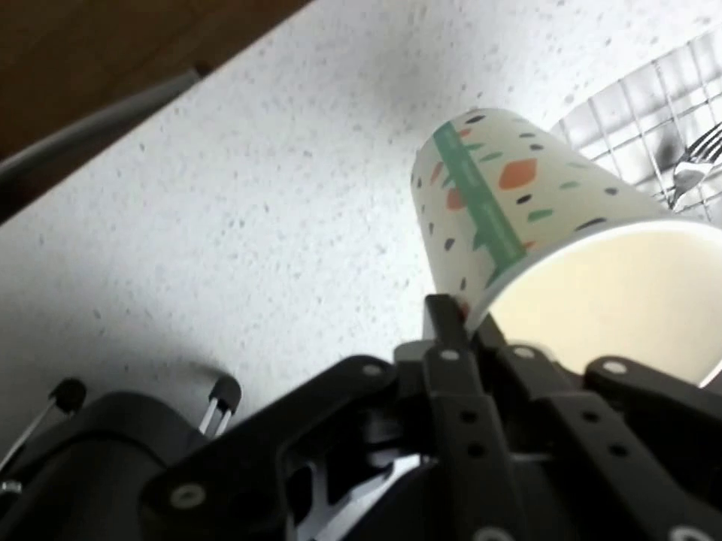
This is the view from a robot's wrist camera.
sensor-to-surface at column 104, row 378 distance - 36.3 cm
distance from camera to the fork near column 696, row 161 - 47.9 cm
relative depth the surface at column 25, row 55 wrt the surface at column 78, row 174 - 87.1 cm
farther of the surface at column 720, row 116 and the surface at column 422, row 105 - the surface at column 720, row 116
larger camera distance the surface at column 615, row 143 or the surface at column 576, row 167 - the surface at column 615, row 143
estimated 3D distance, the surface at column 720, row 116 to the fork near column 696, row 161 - 4.1 cm
